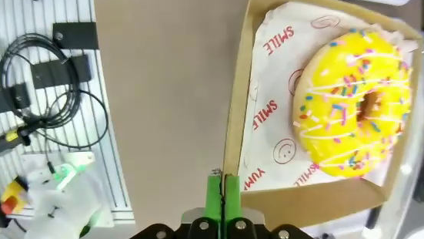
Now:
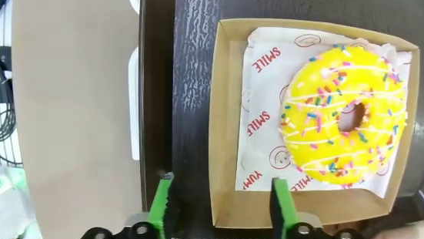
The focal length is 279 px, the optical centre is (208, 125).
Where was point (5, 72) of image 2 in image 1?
[64, 51]
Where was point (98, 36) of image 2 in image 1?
[209, 7]
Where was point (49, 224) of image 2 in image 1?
[145, 204]
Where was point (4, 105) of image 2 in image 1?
[62, 87]
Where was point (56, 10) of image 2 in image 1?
out of view
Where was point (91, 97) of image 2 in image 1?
[202, 68]
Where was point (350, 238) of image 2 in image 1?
on the gripper
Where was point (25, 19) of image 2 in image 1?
out of view
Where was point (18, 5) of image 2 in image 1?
out of view
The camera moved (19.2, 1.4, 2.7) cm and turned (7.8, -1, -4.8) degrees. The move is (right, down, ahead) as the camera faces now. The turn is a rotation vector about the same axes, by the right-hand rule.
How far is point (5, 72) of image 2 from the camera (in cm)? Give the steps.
Same point in image 1: (64, 51)
Lens distortion: too large to triangulate
Depth by eye ~ 53.8 cm
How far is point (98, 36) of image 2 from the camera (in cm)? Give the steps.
Same point in image 1: (209, 7)
Lens distortion: too large to triangulate
Depth by eye ~ 39.6 cm
